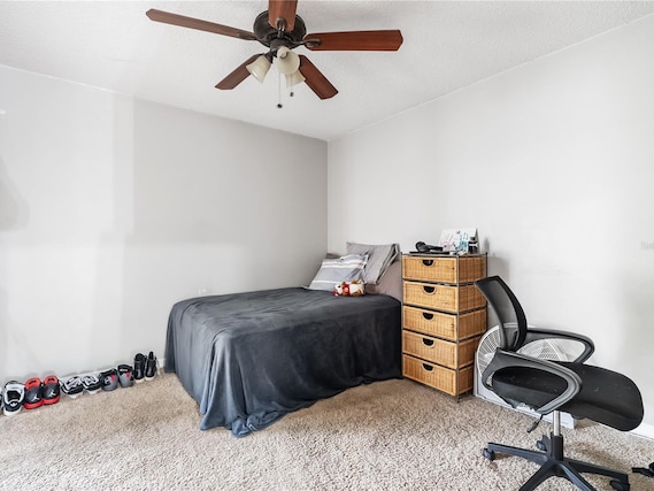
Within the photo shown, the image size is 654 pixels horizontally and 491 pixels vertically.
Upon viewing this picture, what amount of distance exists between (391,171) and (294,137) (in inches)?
47.2

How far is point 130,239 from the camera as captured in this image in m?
2.83

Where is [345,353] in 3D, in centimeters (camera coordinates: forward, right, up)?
(256, 13, -80)

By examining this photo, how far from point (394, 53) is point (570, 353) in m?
2.24

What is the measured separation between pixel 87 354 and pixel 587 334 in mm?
3554

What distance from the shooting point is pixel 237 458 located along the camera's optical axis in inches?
68.7

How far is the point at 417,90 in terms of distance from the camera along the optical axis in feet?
9.39

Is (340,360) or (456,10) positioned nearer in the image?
(456,10)

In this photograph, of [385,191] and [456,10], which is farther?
[385,191]

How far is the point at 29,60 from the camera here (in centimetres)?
226

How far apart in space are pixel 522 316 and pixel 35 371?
3256 millimetres

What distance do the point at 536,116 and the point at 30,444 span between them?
372 centimetres

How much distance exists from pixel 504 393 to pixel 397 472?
63 centimetres

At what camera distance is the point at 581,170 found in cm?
224

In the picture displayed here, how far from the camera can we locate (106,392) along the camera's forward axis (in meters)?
2.51

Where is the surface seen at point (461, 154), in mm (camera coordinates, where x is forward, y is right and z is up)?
(2878, 1102, 749)

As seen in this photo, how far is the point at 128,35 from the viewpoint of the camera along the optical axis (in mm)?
2010

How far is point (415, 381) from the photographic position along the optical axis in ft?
8.91

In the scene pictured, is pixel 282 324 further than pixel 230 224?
No

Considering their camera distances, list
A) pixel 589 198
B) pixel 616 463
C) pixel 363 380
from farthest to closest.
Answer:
pixel 363 380
pixel 589 198
pixel 616 463

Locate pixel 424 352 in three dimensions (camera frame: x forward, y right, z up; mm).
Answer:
(2627, 733, -806)

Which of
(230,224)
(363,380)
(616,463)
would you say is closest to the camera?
(616,463)

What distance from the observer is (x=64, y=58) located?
2.23m
